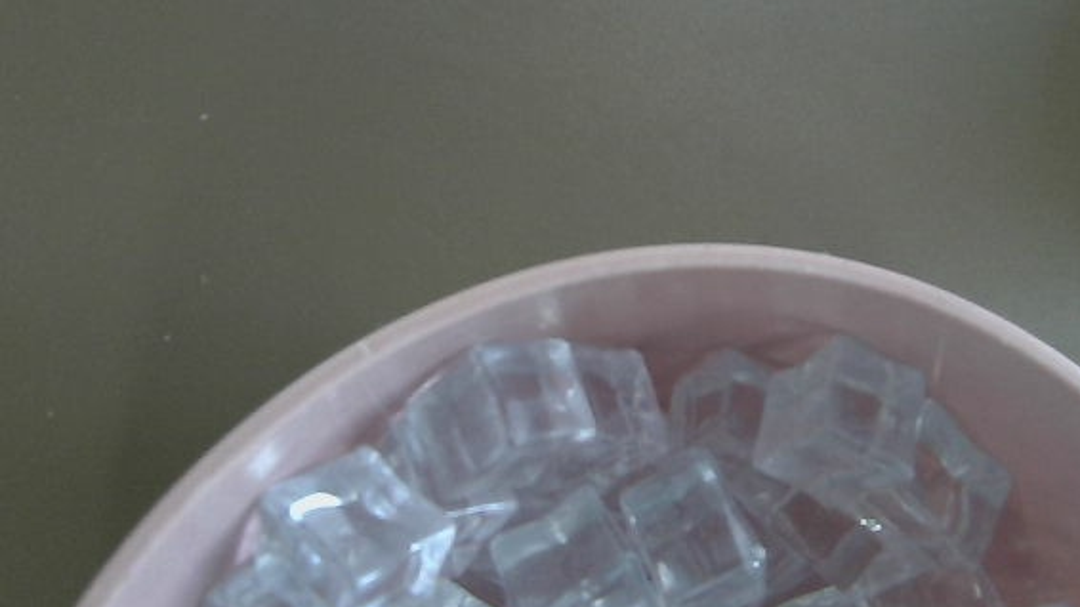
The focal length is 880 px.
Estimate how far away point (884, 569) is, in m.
0.175
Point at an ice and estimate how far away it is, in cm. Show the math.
Location: (706, 558)
Edges: (649, 560), (738, 517)
Size in the image = √((738 − 649)² + (560 − 517)²) = 99 px
True size ≈ 1.9 cm
Distance = focal length × true size ÷ size in the image = 880 × 1.9 ÷ 99 = 16.9 cm
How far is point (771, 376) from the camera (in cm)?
17.3
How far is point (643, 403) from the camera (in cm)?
17.3
